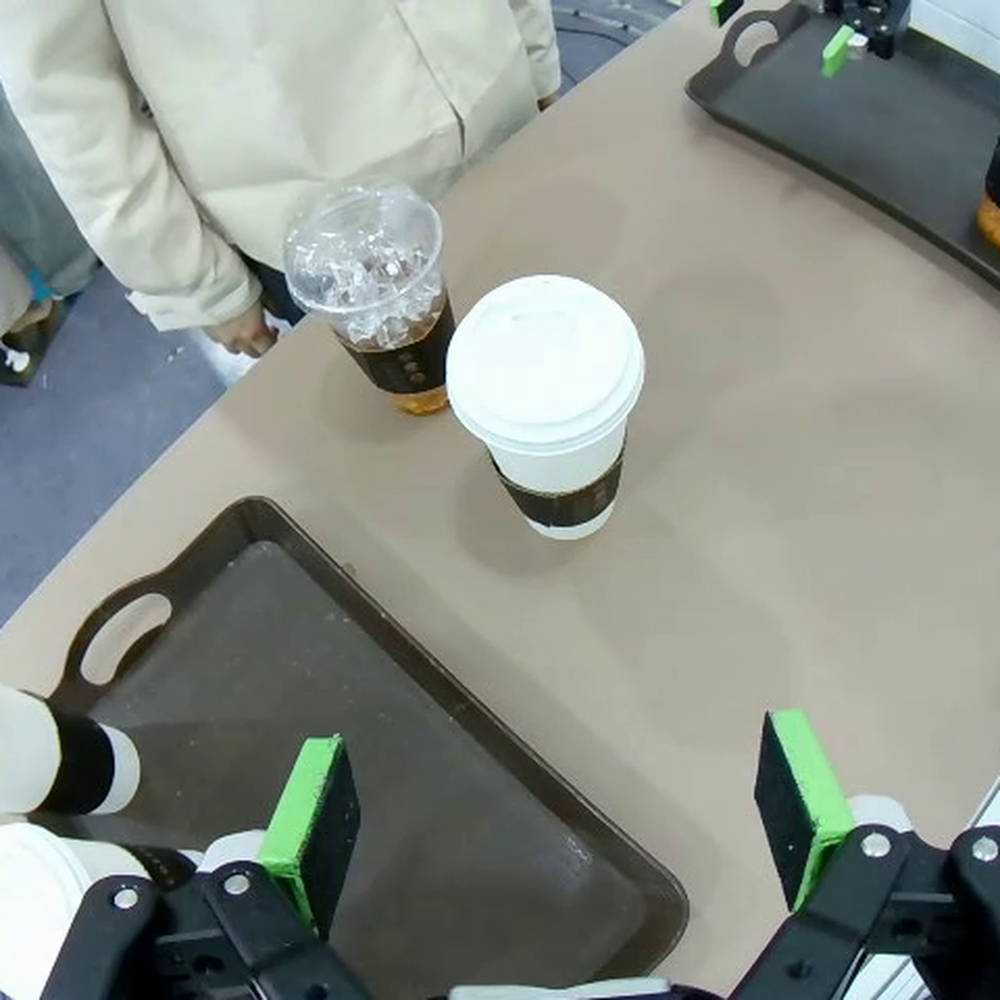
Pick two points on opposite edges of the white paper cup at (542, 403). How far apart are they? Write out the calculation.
Actual size ≈ 8.1 cm
Opposite edges: (449, 381), (625, 423)
Size in the image = sqrt((625 - 449)^2 + (423 - 381)^2) = 181 px
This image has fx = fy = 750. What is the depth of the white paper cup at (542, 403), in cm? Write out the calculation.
Depth = focal length * actual size / size in the image = 750 * 8.1 / 181 = 33.6 cm
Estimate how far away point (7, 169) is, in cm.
152.8
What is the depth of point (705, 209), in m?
0.539
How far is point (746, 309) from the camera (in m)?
0.500
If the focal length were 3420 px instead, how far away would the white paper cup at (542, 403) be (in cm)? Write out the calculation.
Depth = focal length * actual size / size in the image = 3420 * 8.1 / 181 = 153.0 cm
